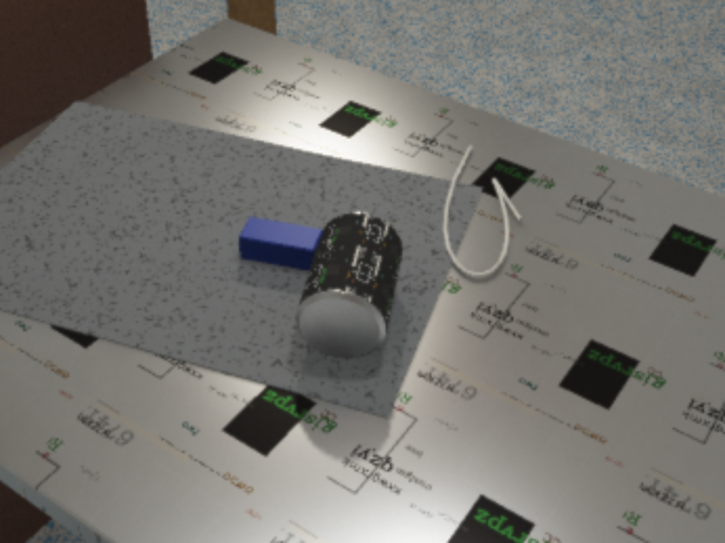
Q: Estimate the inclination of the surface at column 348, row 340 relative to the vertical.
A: 0 deg
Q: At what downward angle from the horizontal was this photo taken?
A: 42 deg
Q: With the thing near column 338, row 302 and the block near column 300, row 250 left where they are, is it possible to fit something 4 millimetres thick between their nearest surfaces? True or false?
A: true
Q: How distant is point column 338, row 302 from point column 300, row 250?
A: 123 millimetres
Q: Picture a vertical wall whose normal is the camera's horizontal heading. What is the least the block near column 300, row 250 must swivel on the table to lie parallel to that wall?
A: 14 deg
